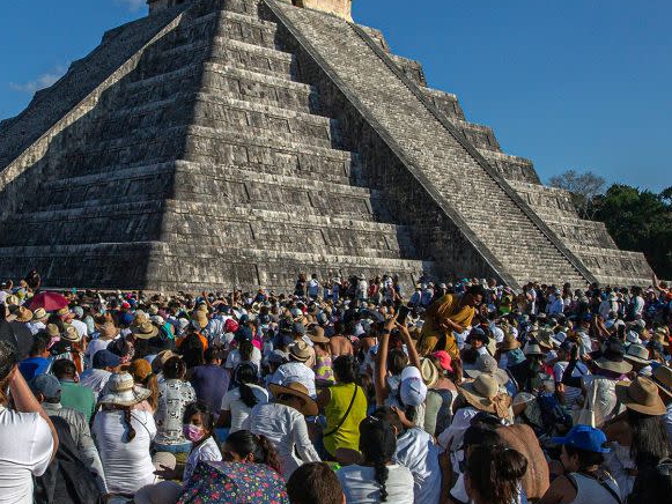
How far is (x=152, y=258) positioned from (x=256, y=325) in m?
9.35

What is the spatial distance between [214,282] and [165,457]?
15913 millimetres

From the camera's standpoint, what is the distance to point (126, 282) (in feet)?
69.4

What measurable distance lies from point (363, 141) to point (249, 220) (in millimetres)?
6519

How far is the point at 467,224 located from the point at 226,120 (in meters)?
7.81

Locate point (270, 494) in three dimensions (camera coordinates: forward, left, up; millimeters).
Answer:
(3640, 274, -1000)

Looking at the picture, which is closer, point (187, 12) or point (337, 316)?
point (337, 316)

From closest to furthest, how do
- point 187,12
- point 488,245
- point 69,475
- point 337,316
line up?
point 69,475, point 337,316, point 488,245, point 187,12

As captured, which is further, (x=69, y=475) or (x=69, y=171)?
(x=69, y=171)

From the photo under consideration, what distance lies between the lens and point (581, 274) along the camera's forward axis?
26.1 metres

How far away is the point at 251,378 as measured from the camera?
263 inches

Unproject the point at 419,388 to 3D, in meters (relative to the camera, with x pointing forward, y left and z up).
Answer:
(6.21, -0.58, -0.95)

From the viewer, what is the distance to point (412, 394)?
6.19 meters

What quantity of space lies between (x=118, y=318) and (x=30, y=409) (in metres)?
9.35

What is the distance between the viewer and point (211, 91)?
1043 inches

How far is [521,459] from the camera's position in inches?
145

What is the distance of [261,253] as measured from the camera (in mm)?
23053

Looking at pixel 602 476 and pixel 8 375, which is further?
pixel 602 476

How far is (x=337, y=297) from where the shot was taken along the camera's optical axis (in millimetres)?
22061

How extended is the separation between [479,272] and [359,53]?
13519 millimetres

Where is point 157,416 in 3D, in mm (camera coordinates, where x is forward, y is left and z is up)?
(6326, 1294, -1198)

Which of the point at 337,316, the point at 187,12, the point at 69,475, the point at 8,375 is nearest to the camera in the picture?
the point at 8,375

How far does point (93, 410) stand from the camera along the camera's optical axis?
252 inches
